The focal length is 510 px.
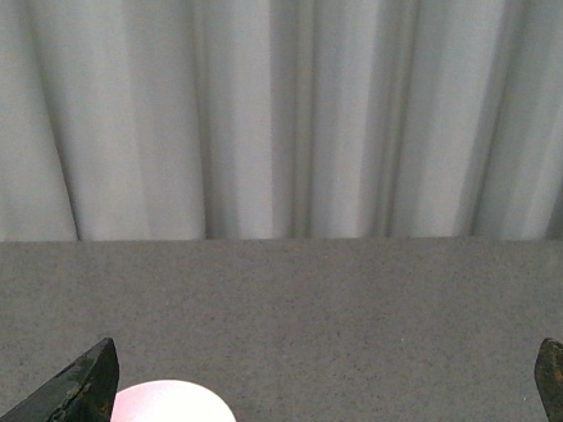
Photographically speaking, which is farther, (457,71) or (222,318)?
(457,71)

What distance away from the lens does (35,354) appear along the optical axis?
498mm

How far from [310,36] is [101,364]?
59.3 centimetres

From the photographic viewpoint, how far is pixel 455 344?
519 mm

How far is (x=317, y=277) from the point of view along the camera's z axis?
0.62m

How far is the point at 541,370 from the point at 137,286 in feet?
1.81

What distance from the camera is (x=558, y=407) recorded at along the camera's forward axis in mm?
91

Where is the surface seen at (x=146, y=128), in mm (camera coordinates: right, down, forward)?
(-161, -97, 614)

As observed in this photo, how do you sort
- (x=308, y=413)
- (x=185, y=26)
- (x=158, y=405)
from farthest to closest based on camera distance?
(x=185, y=26)
(x=308, y=413)
(x=158, y=405)

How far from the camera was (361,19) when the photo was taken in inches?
23.38

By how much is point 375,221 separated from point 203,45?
339mm

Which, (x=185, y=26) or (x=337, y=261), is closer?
(x=185, y=26)

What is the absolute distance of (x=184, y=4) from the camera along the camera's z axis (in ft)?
1.89

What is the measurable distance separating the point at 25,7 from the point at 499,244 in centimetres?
65.2

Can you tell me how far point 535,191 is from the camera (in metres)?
0.70

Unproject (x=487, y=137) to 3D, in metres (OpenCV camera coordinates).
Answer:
(0.273, -0.096, 0.683)

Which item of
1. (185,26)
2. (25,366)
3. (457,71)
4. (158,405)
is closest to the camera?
(158,405)

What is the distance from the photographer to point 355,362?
49.3 cm

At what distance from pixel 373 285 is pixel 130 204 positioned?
0.33 metres

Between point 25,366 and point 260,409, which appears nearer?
point 260,409

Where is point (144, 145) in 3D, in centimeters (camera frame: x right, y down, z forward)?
(-16.7, -7.9, 62.4)

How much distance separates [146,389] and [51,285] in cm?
25.9

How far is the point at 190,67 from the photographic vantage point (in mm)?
607
